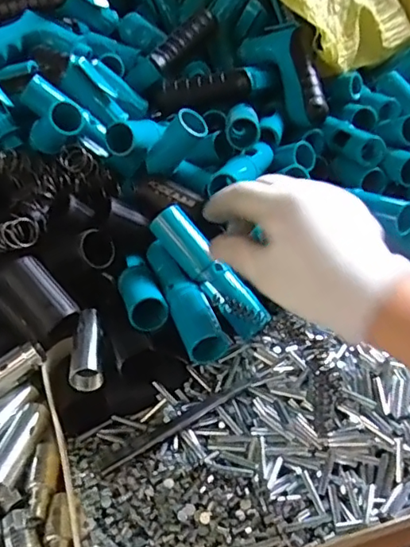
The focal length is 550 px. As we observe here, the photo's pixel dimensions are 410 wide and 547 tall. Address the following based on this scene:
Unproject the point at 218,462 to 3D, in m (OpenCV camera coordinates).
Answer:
(0.010, 0.130, 0.382)

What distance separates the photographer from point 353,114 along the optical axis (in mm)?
584

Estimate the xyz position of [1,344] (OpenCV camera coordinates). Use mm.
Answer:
(-173, 61, 475)

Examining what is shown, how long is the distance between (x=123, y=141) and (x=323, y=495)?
1.063ft

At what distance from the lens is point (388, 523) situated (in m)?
0.340

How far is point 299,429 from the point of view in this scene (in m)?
0.384

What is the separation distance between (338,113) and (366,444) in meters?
0.388

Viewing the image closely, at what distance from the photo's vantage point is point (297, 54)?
58.2 cm

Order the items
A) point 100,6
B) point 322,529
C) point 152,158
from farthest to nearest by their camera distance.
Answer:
point 100,6
point 152,158
point 322,529

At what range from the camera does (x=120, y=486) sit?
0.370 meters

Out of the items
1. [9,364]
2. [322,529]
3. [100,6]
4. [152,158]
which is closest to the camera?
[322,529]

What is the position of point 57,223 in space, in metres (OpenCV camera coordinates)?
(-0.127, -0.043, 0.478)

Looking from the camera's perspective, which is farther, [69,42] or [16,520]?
[69,42]

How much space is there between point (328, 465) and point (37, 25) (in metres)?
0.536

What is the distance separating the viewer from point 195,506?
353 millimetres

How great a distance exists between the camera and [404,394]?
0.381 meters

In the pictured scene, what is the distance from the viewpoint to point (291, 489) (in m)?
0.358

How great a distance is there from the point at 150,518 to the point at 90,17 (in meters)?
0.554

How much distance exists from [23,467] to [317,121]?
16.77 inches

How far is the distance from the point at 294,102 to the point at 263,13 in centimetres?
12.9

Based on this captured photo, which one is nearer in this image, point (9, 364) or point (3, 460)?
point (3, 460)

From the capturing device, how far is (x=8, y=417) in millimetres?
417

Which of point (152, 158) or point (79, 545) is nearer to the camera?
point (79, 545)
